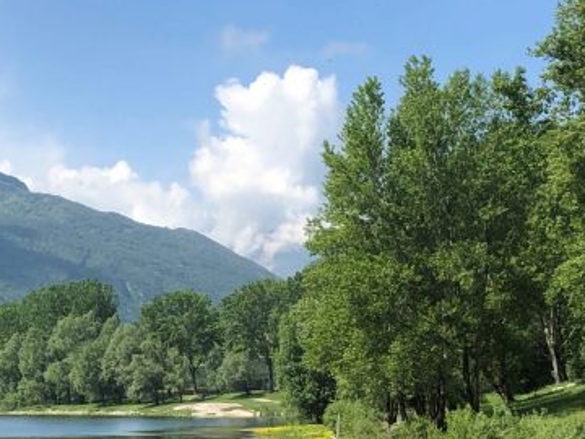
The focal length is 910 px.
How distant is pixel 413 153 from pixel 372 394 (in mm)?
20669

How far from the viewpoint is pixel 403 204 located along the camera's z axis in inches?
2327

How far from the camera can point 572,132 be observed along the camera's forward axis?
172ft

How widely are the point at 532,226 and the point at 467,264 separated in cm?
694

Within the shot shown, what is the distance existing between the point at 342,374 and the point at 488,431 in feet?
64.4

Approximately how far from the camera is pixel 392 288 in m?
56.0

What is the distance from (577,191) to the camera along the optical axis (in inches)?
2096

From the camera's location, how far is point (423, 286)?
189ft

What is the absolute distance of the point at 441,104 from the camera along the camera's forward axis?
59444 mm

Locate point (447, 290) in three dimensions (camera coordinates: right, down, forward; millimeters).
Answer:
(9659, 4514, 57423)

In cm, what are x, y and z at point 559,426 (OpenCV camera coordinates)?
(1133, 883, 3850)

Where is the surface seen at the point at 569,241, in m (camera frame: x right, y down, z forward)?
(16.11, 1.42, 54.32)

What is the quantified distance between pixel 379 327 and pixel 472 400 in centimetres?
813

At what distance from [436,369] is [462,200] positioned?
1083 cm

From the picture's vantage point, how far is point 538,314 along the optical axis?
66.9 meters

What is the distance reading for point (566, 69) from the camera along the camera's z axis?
178 feet

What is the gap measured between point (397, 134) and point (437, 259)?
906cm

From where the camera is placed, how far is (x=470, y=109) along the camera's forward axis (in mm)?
60399
